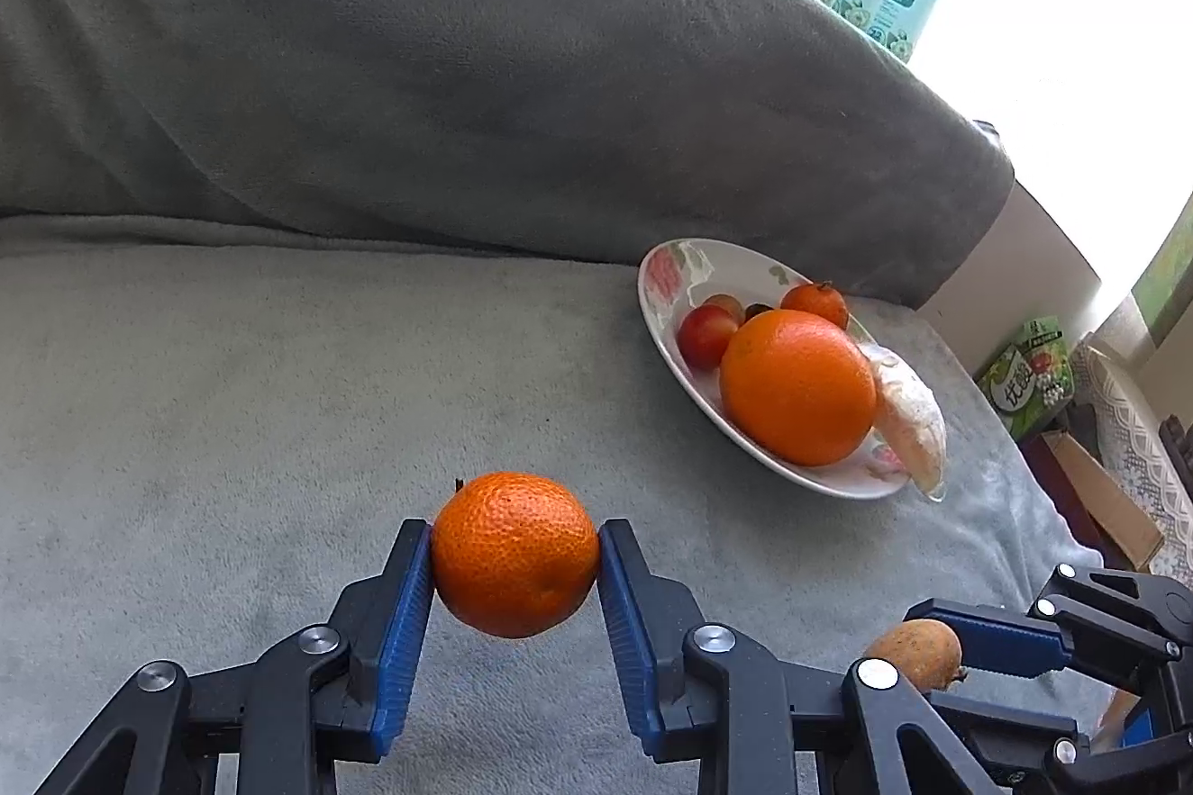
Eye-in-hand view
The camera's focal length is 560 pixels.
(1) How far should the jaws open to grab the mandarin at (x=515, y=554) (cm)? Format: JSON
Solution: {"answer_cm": 3.4}
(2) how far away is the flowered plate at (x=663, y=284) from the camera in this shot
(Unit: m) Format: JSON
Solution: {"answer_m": 0.269}
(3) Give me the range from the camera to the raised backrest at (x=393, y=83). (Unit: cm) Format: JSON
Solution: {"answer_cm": 19.8}
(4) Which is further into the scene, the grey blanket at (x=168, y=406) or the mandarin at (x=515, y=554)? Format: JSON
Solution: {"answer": "grey blanket"}
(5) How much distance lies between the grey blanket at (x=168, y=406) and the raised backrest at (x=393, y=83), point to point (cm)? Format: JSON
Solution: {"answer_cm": 15.4}
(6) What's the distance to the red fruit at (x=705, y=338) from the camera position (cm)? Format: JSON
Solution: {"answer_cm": 24.9}
